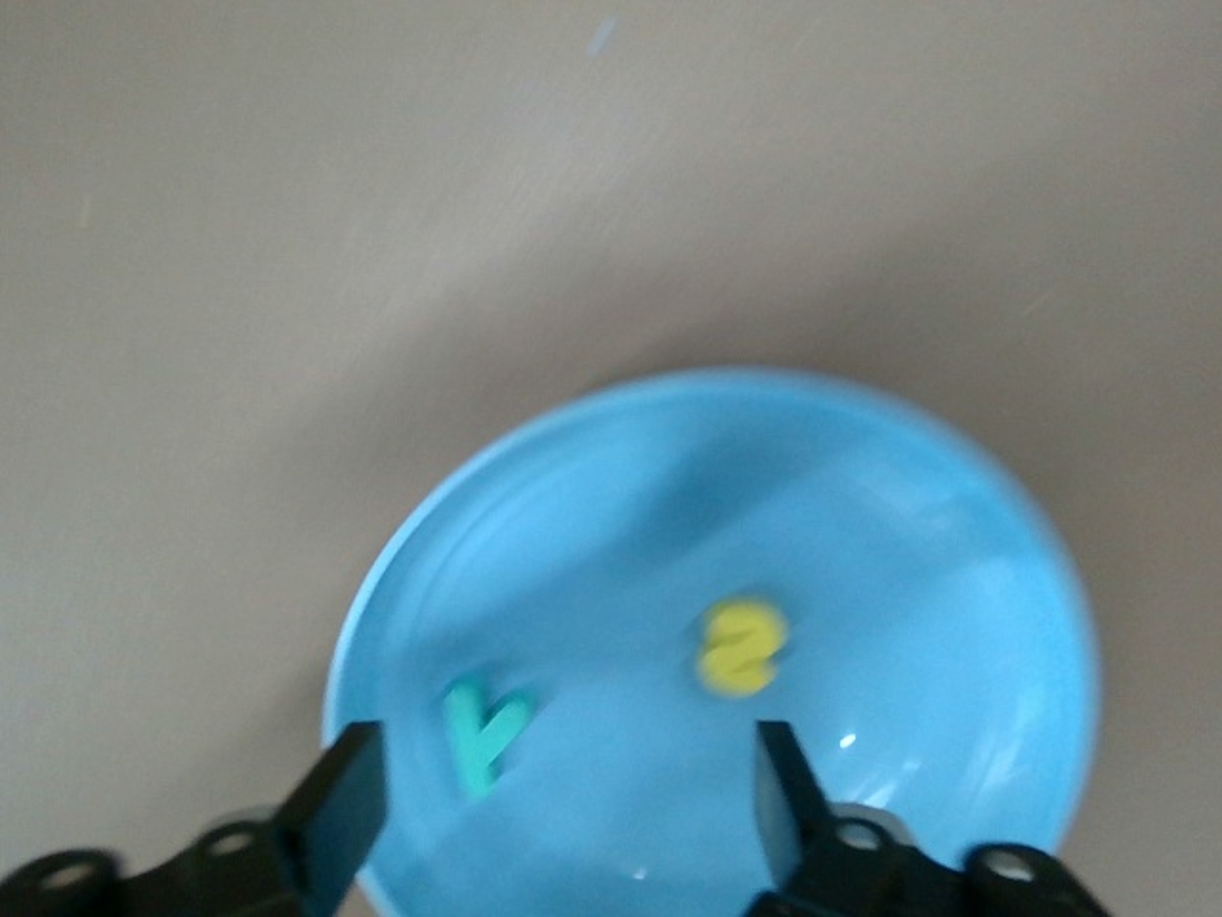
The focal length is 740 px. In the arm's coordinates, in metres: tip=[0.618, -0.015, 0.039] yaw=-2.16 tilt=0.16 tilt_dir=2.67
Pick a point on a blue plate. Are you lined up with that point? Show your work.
Blue plate: at (554, 581)
Going straight down, the gripper lands at: (576, 654)
Error right in the picture ≈ -0.006 m
Error up in the picture ≈ 0.021 m
Picture right, in the arm's axes = (cos(yaw), sin(yaw)) = (cos(-2.16), sin(-2.16)) = (-0.556, -0.831)
Picture up, in the arm's axes = (-sin(yaw), cos(yaw)) = (0.831, -0.556)
Move = error right * picture right + error up * picture up = -0.006 * (-0.556, -0.831) + 0.021 * (0.831, -0.556) = (0.021, -0.007) m
New position = tip + move = (0.618, -0.015) + (0.021, -0.007) = (0.639, -0.022) m
Length of the move = sqrt(0.021^2 + (-0.007)^2) = 0.022 m
Lined up (within 0.02 m)? 0.022 >= 0.02, so no
